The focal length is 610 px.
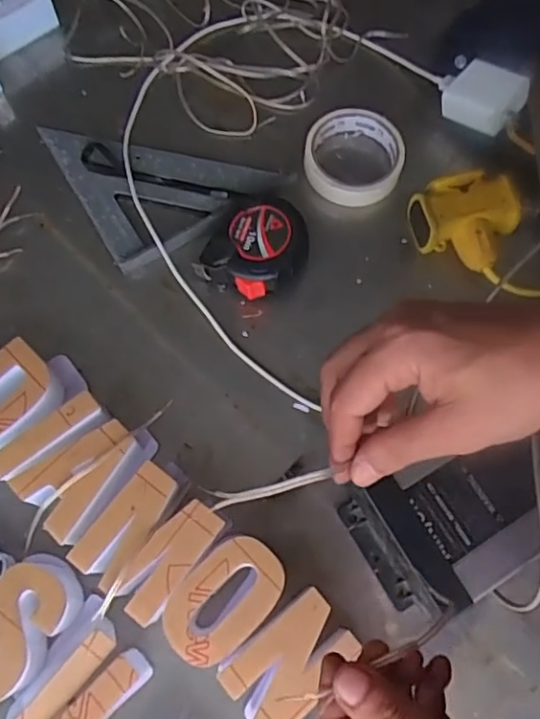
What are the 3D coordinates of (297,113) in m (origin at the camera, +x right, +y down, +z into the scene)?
(0.027, -0.246, 0.602)

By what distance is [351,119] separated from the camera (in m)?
0.571

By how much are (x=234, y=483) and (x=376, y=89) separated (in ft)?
1.367

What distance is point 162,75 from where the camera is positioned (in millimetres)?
609

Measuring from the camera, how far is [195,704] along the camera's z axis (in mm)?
441

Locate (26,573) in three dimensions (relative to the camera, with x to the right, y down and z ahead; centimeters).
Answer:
(-16.2, 14.3, 41.6)

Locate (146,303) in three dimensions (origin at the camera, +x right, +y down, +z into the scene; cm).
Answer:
(-10.6, -4.9, 52.5)

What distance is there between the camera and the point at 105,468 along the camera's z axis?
17.33 inches

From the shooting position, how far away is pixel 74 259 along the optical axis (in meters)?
0.533

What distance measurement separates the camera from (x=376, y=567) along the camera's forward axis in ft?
1.507

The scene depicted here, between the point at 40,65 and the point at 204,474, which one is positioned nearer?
the point at 204,474

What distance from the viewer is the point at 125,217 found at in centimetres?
54.7

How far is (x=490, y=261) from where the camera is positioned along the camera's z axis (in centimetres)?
51.2

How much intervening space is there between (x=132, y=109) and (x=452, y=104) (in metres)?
0.306

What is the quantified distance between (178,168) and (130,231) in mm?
79

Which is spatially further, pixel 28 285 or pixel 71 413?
pixel 28 285

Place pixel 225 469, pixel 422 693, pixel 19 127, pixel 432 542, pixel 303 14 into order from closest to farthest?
pixel 422 693
pixel 432 542
pixel 225 469
pixel 19 127
pixel 303 14

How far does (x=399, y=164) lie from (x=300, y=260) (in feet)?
0.423

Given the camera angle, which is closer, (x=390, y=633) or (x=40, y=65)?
(x=390, y=633)

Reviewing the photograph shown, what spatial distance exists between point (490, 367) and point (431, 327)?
30mm

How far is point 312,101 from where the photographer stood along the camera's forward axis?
0.598 meters

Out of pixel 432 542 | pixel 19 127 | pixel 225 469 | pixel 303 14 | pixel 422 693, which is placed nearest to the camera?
pixel 422 693

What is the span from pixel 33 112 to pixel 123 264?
204mm
